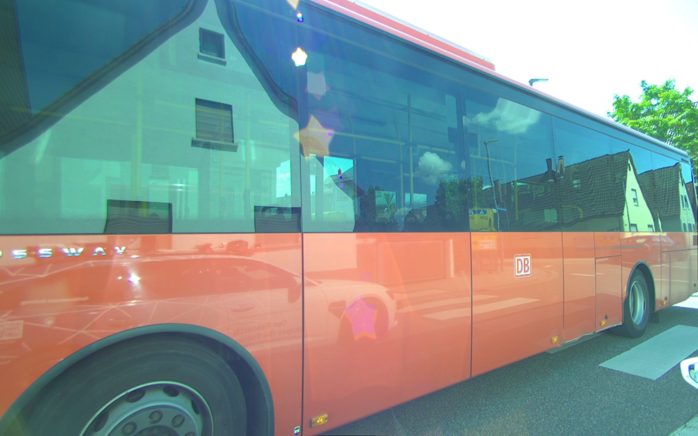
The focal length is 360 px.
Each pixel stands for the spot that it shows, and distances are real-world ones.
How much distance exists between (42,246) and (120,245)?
266 millimetres

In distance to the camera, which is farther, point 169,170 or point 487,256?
point 487,256

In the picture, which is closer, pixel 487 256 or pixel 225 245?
pixel 225 245

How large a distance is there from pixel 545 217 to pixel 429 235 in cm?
171

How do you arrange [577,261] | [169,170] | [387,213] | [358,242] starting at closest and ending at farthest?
1. [169,170]
2. [358,242]
3. [387,213]
4. [577,261]

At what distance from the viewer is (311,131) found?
214 cm

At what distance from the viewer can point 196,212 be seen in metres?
1.75

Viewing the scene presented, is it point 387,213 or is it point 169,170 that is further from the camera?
point 387,213

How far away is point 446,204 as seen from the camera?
2.79 meters

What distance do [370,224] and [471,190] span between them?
1.05 m

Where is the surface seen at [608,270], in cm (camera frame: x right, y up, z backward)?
(322, -60, -449)

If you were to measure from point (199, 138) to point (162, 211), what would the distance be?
0.39 m

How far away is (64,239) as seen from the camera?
4.77ft

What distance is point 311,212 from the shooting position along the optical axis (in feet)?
7.02

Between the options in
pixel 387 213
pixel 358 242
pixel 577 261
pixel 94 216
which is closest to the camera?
pixel 94 216

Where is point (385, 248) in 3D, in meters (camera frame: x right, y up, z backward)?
(0.23, -0.18, -2.44)

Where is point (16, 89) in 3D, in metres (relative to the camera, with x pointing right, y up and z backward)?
(-2.80, 1.05, -2.99)

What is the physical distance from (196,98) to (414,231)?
1.66 metres

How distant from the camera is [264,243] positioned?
1.94m

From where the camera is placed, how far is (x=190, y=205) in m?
1.76

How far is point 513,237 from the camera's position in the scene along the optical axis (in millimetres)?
3312

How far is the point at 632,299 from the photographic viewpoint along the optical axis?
5362mm

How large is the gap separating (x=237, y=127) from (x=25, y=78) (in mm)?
2551
